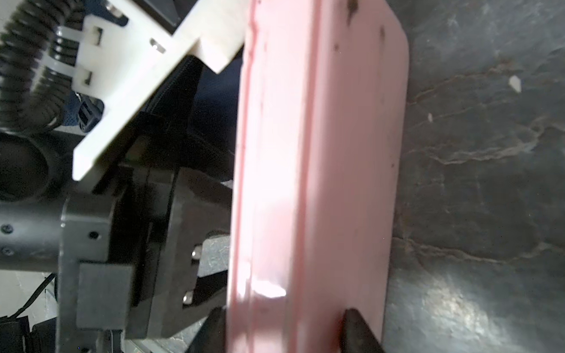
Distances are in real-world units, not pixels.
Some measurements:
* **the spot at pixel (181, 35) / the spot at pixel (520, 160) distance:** 13.6 cm
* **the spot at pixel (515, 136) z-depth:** 11.0 cm
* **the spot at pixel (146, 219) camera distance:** 12.2 cm
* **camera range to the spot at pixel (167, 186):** 11.9 cm
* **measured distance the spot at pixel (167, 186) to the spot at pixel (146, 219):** 1.7 cm
